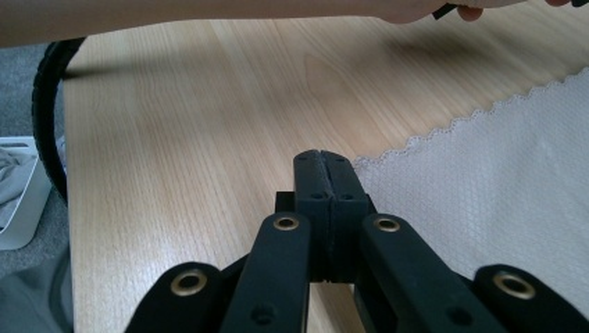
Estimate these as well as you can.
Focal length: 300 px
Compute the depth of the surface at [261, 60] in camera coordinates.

About 0.19 m

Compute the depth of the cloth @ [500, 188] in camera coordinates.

About 0.14 m

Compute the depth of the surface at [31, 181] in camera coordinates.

About 0.75 m

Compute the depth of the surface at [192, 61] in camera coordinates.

About 0.18 m

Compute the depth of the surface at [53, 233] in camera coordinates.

About 0.76 m

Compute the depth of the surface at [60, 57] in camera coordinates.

About 0.16 m

